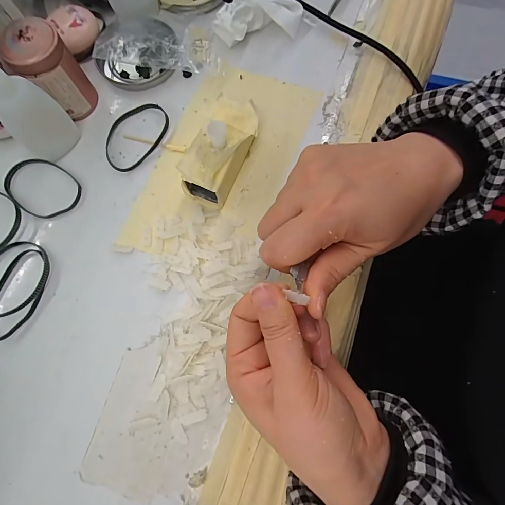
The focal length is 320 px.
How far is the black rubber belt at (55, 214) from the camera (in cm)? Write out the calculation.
Endpoints: (3, 188), (82, 188)
Physical size ~ 6.7 cm
Size in the image = 82 - 3 = 79 px
Distance = focal length * physical size / size in the image = 320 * 6.7 / 79 = 27.1 cm
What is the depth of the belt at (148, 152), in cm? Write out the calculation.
Endpoints: (162, 108), (108, 162)
Physical size ~ 6.9 cm
Size in the image = sqrt((162 - 108)**2 + (162 - 108)**2) = 76 px
Distance = focal length * physical size / size in the image = 320 * 6.9 / 76 = 29.1 cm
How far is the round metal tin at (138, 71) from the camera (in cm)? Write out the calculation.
Endpoints: (96, 39), (176, 39)
Physical size ~ 7.5 cm
Size in the image = 176 - 96 = 80 px
Distance = focal length * physical size / size in the image = 320 * 7.5 / 80 = 30.0 cm
